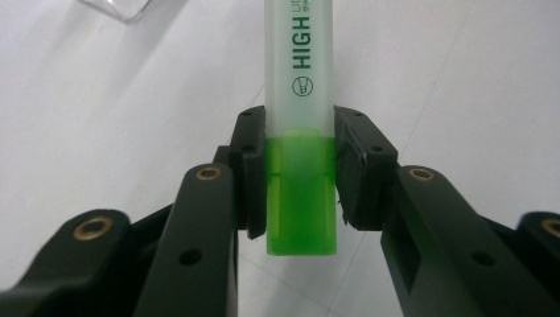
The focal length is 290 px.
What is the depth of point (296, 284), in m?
0.15
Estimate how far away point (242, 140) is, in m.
0.09
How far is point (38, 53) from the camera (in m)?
0.20
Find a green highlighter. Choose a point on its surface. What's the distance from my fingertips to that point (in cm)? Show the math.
Where the fingertips would meet: at (292, 146), depth: about 10.8 cm
Green highlighter: at (300, 99), depth: about 9.1 cm
Forward = object depth - fingertip depth = 9.1 - 10.8 = -1.7 cm
Right of the fingertips: about 0.2 cm
Down from the fingertips: about -1.4 cm
Distance = sqrt(forward^2 + right^2 + down^2) = sqrt((-1.7)^2 + 0.2^2 + (-1.4)^2) = 2.2 cm
